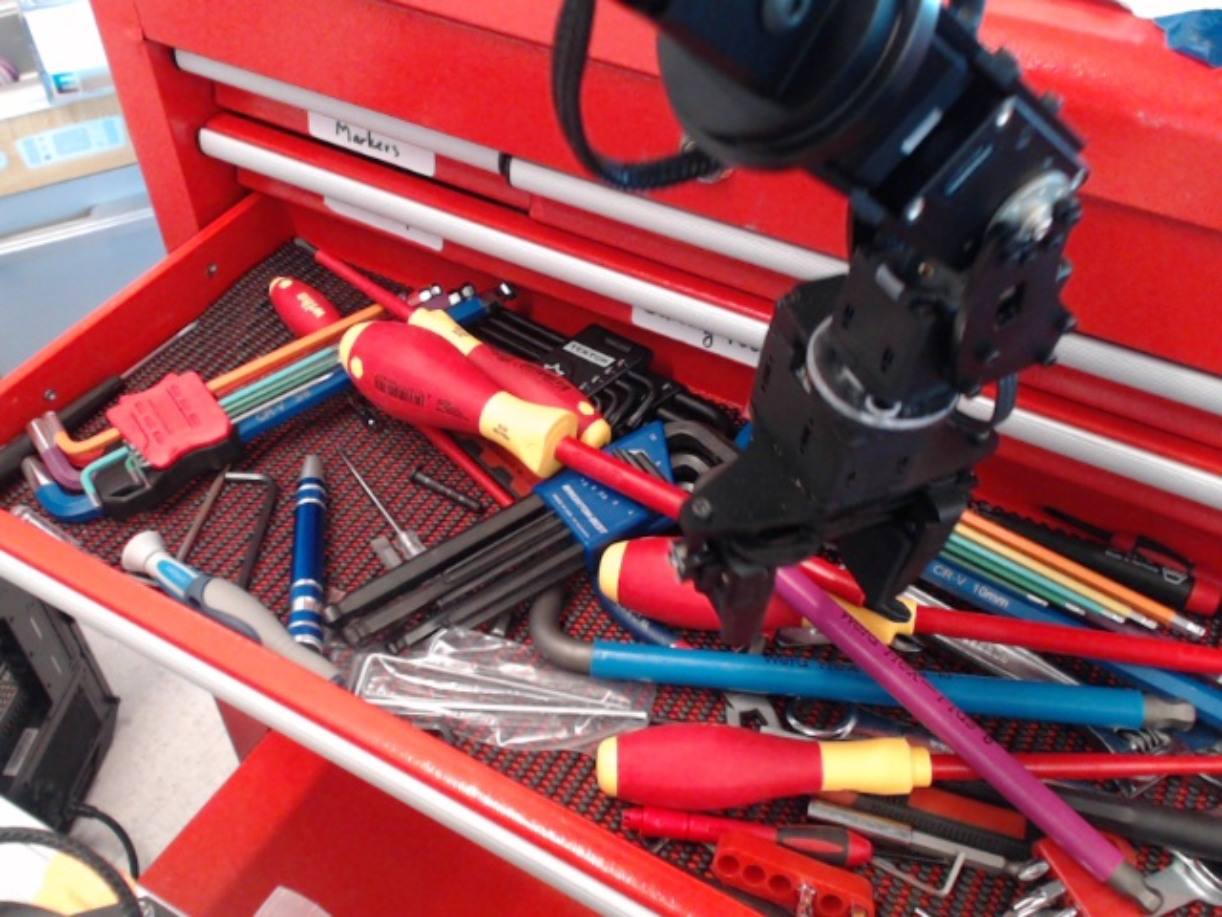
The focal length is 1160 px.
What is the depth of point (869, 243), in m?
0.27
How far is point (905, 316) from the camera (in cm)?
26.4
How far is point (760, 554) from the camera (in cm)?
33.1
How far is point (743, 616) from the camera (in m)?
0.34
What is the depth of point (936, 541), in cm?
35.5
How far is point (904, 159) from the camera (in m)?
0.21
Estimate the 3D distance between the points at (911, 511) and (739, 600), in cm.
6.3
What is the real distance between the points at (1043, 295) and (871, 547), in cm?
14.0
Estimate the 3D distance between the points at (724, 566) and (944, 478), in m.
0.07
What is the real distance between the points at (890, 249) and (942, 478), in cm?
9.9
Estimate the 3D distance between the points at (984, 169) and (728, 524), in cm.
12.8
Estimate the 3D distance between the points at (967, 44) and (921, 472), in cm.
15.6
